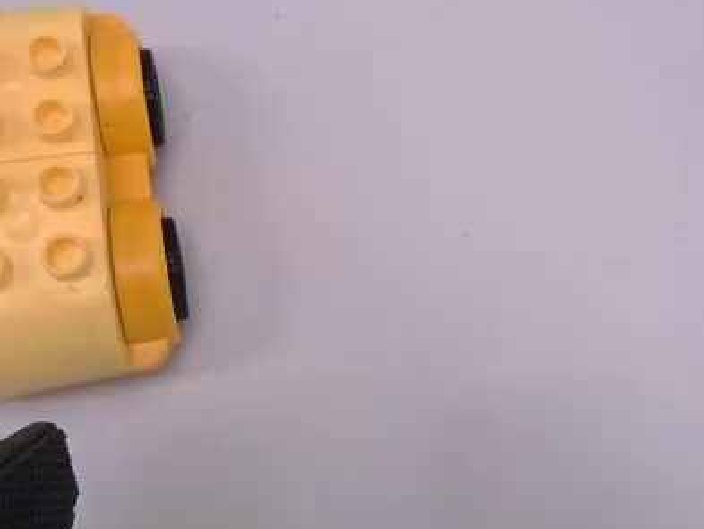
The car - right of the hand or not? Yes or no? no
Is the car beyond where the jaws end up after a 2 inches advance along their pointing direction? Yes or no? yes
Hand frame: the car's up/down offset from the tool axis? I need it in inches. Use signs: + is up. 0.2
